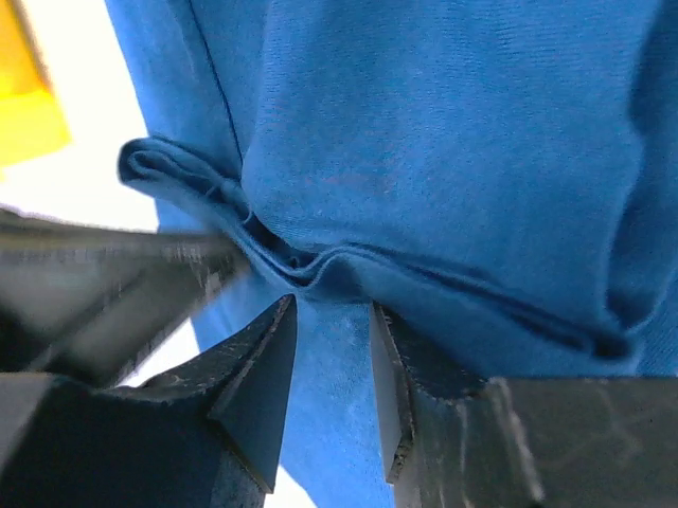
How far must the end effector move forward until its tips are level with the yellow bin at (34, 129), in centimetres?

20.7 cm

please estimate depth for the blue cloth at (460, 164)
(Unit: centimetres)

9.3 cm

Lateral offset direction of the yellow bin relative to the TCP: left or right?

left

